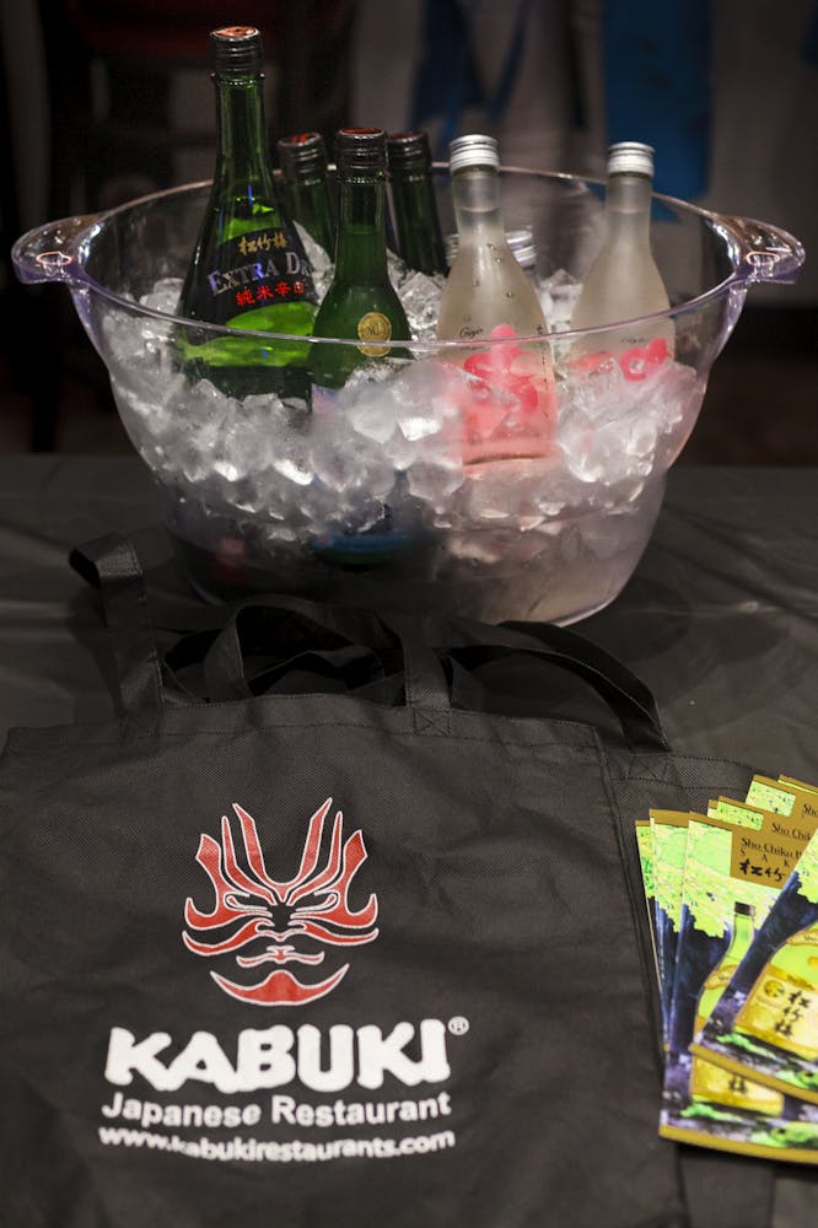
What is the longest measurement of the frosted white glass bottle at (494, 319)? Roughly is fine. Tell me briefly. Looks like 19 cm.
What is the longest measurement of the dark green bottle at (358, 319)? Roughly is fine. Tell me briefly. Looks like 26 cm.
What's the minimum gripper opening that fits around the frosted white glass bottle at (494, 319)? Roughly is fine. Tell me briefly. Best guess: 6 cm.
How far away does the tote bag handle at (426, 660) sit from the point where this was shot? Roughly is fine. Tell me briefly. Looks like 111 cm.
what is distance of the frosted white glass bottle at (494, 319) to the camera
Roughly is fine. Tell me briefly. 124 cm, roughly.
